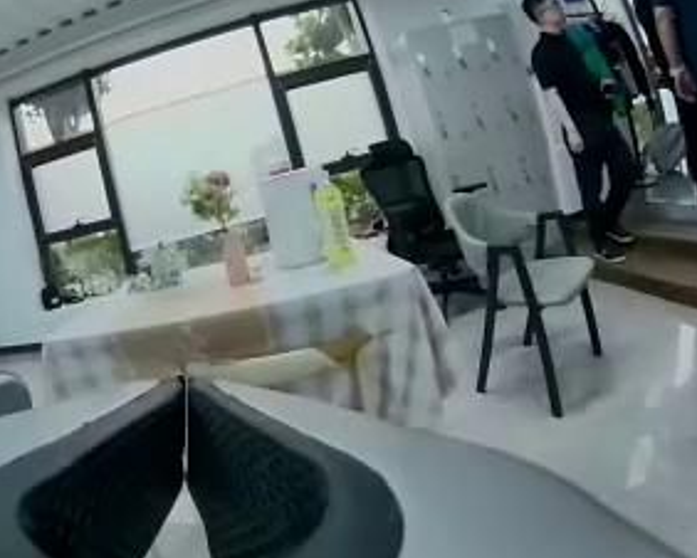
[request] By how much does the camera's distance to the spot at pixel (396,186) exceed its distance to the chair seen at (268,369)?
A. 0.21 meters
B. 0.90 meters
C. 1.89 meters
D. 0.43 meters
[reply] C
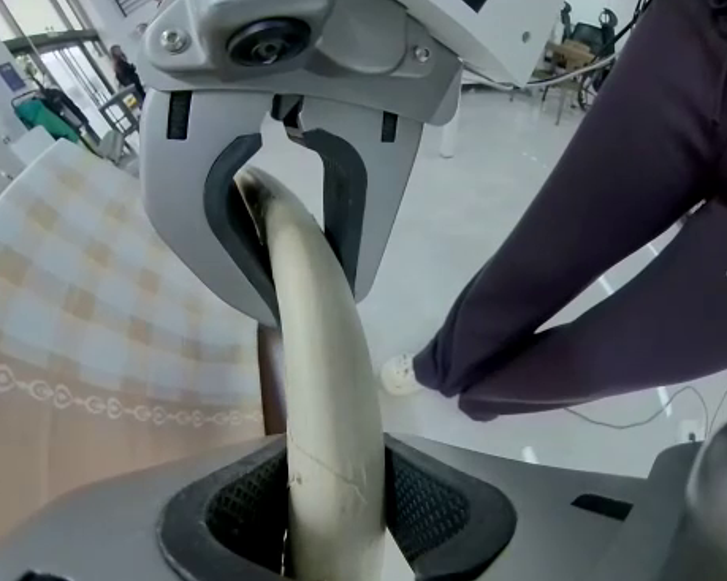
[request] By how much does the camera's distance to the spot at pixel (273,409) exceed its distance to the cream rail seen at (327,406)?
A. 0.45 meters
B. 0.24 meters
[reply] B
